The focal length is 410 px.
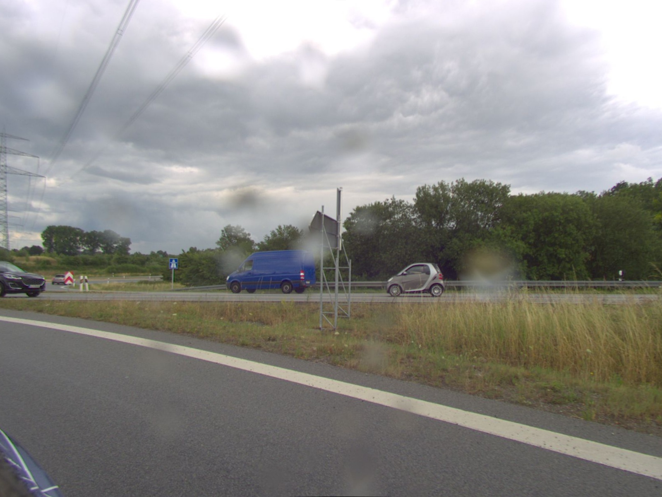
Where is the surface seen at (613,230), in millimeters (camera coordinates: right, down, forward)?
(24670, -1564, 35237)

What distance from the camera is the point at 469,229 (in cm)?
3573

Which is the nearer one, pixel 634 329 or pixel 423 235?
pixel 634 329

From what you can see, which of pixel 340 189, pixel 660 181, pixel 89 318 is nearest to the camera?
pixel 89 318

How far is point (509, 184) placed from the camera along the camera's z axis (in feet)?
120

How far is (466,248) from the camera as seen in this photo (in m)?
34.5

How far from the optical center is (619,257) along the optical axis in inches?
1325

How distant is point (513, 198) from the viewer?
3641cm

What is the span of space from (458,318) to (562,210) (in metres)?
29.8

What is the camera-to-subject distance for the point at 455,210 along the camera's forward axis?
35.6m

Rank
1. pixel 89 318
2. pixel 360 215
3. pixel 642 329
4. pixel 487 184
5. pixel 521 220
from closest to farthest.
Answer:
pixel 642 329, pixel 89 318, pixel 521 220, pixel 487 184, pixel 360 215

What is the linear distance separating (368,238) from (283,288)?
14.5 meters

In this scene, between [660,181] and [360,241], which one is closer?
[360,241]

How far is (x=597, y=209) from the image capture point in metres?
40.2

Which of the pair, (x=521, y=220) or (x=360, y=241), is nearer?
(x=521, y=220)

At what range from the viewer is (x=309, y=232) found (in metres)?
8.63

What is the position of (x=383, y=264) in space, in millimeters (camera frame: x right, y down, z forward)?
(4870, 1372, 37750)

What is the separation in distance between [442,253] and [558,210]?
10.1m

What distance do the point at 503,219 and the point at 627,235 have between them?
9.55 meters

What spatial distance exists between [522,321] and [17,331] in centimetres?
954

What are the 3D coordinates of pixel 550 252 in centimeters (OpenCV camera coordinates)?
(1870, 34, 3460)

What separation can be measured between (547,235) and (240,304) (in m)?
30.5

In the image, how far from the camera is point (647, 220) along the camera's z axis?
3367 cm
